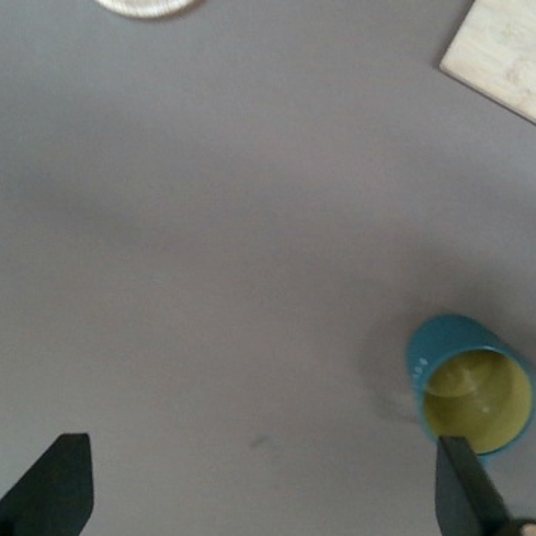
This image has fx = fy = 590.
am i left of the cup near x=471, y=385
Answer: yes
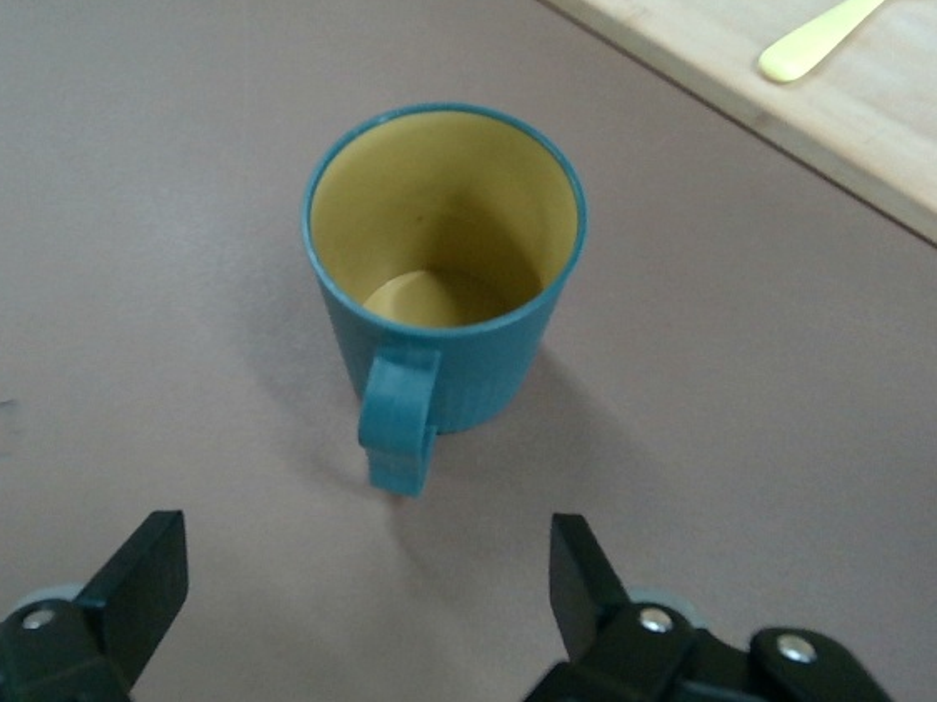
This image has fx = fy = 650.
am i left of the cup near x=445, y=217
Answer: yes
